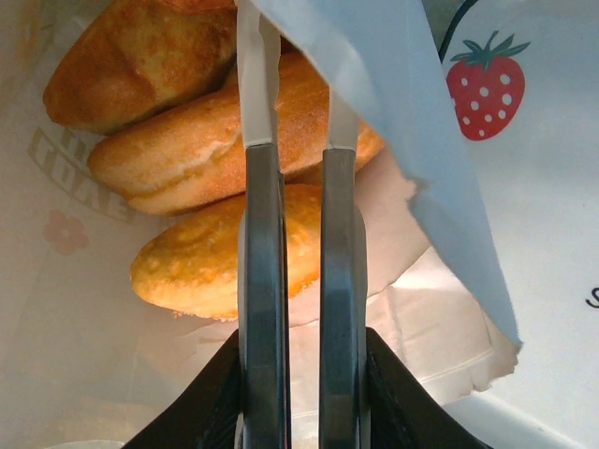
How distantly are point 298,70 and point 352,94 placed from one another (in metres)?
0.09

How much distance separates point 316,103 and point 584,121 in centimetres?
15.1

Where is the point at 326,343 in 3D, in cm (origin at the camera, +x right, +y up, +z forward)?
(0.5, -2.5, 7.4)

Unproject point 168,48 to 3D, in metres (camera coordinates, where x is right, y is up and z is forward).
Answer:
(-0.061, 0.081, 0.169)

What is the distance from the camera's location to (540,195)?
0.21 metres

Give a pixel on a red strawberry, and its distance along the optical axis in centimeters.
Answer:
(482,84), 22.0 centimeters

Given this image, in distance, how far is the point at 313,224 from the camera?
173 millimetres

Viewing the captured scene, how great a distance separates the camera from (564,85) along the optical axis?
0.20 metres

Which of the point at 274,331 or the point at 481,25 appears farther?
the point at 481,25

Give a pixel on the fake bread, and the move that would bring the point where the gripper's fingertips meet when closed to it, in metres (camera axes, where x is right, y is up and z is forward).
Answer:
(186, 159), offset (-0.055, 0.062, 0.078)

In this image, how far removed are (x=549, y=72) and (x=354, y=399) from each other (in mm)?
228

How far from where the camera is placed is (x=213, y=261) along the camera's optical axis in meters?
0.17

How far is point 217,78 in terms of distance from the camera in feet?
0.59

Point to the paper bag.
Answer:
[412,140]

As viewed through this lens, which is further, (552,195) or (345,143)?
(552,195)

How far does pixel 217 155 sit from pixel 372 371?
0.13 metres

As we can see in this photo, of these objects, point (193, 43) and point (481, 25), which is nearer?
point (193, 43)

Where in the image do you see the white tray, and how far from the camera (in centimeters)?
(552,206), 20.4 centimeters

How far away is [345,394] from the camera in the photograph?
0.06 metres

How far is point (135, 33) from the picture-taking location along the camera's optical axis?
0.17m

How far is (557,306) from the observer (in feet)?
0.66
